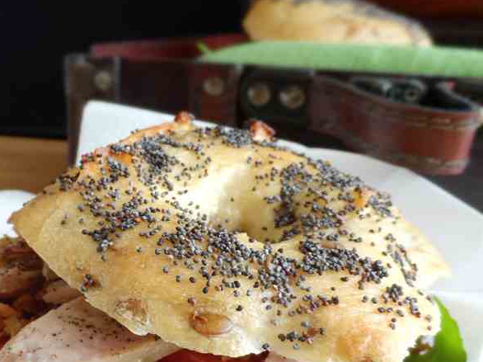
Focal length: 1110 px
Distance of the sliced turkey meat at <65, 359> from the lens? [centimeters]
25.1 centimetres.
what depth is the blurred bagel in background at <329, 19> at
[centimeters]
53.4 centimetres.
